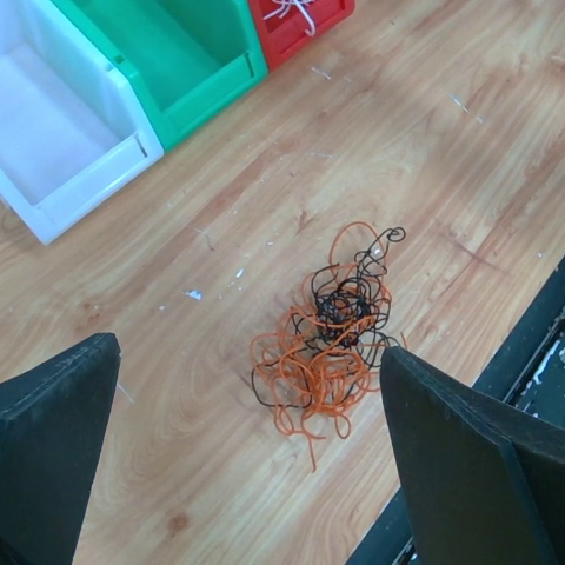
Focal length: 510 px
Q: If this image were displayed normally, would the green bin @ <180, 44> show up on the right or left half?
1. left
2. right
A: 1.
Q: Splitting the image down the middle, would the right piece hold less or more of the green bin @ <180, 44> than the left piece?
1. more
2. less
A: 2.
